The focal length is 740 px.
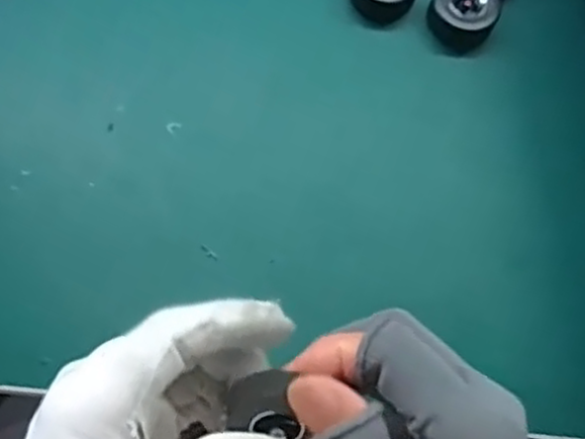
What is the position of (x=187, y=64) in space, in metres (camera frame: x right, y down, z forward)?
(-0.060, -0.088, 0.423)

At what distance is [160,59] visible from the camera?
422 millimetres

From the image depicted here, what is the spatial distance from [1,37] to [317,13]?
0.18 meters

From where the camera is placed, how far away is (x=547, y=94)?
1.430ft

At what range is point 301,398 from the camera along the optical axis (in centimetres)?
26.4

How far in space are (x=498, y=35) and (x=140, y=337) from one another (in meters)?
0.29

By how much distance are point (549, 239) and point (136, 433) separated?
0.832 ft

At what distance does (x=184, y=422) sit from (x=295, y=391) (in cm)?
7.4

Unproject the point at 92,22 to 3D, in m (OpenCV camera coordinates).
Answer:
(-0.116, -0.113, 0.427)

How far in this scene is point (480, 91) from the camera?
1.432 feet

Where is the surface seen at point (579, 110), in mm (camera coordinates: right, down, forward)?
(157, -60, 431)

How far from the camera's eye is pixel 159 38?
427 millimetres

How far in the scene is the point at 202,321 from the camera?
0.28m

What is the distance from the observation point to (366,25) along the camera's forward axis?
43.9cm

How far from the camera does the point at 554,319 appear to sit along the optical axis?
0.41 meters

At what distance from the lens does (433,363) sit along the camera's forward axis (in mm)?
270

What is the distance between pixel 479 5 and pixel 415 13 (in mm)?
34

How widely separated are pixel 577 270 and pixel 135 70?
0.871 ft
